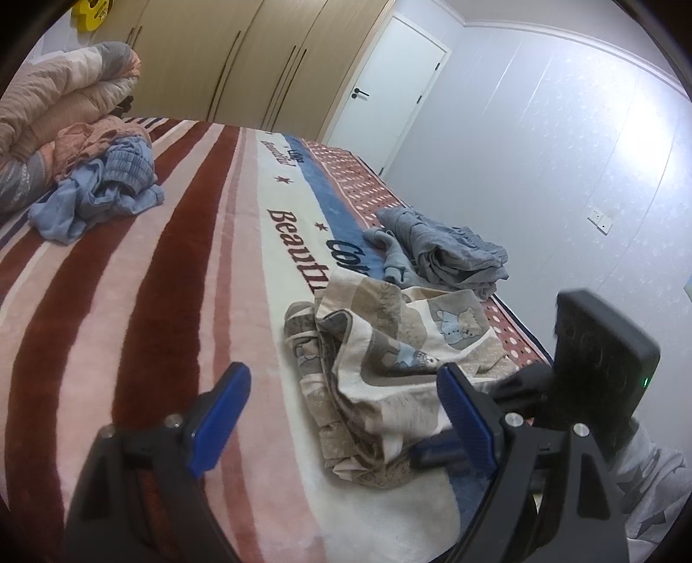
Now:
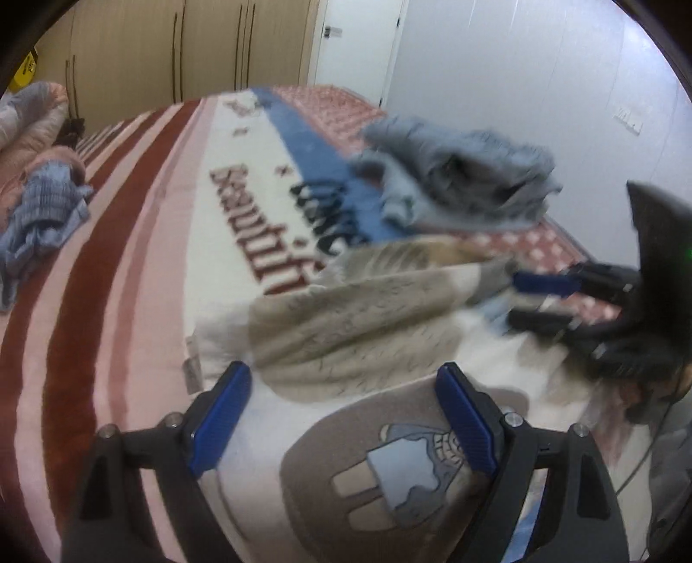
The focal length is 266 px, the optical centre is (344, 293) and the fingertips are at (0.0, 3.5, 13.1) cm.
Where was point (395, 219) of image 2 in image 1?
[394, 278]
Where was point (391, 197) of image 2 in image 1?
[392, 265]
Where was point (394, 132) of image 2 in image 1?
[402, 222]
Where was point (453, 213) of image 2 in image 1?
[429, 282]
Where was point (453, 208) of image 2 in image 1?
[429, 279]
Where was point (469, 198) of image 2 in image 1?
[441, 274]
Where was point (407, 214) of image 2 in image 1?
[401, 277]
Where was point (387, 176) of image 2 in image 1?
[390, 250]
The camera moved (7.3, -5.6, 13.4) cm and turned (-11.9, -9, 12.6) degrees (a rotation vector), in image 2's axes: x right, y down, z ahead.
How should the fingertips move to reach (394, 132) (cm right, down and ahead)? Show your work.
In image 1: (402, 222)
Lens distortion: too large to triangulate
Depth ≈ 25.7 cm
Right of the camera ≈ 5.7 cm
Down from the camera ≈ -18.1 cm
From the fingertips = (right, down, depth) - fingertips = (5.7, -18.1, 25.7) - (0.0, 3.5, 13.1) = (5.7, -21.6, 12.6) cm
Between the fingers? no
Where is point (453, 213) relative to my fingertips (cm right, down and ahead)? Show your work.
In image 1: (429, 282)
Lens distortion: too large to triangulate
Depth ≈ 25.4 cm
Right of the camera ≈ 11.5 cm
Down from the camera ≈ -8.4 cm
From the fingertips = (right, down, depth) - fingertips = (11.5, -8.4, 25.4) - (0.0, 3.5, 13.1) = (11.5, -11.9, 12.3) cm
Between the fingers? no
